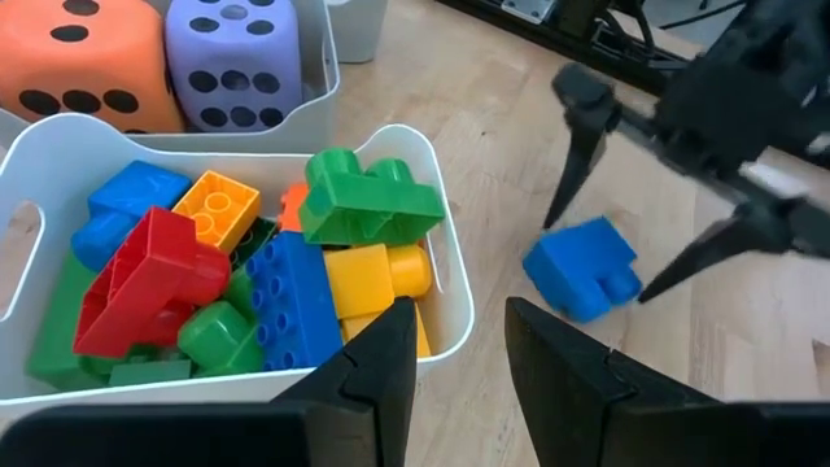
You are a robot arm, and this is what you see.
Along the horizontal axis, does the bin at 70,151 sit right of the gripper?

Nope

OK, so which way does the small blue brick at 145,186 need to be slid to line up with the gripper, left or right in this view?

Right

